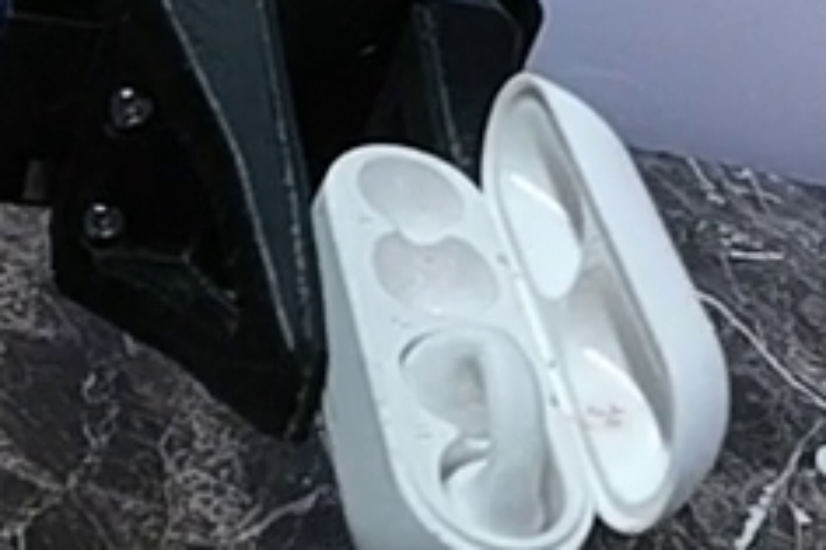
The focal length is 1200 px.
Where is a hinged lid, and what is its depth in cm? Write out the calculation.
Pixel: (638, 376)
Edge pixels: (536, 319), (685, 266)
Size in the image = sqrt((685 - 536)**2 + (319 - 266)**2) = 158 px
Physical size ~ 1.9 cm
Depth = focal length * physical size / size in the image = 1200 * 1.9 / 158 = 14.4 cm
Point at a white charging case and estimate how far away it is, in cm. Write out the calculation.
Pixel: (523, 376)
Edge pixels: (326, 434), (680, 266)
Size in the image = sqrt((680 - 326)**2 + (434 - 266)**2) = 392 px
Physical size ~ 4.5 cm
Depth = focal length * physical size / size in the image = 1200 * 4.5 / 392 = 13.8 cm
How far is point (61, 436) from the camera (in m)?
0.333
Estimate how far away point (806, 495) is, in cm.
43.8
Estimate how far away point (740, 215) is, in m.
0.681
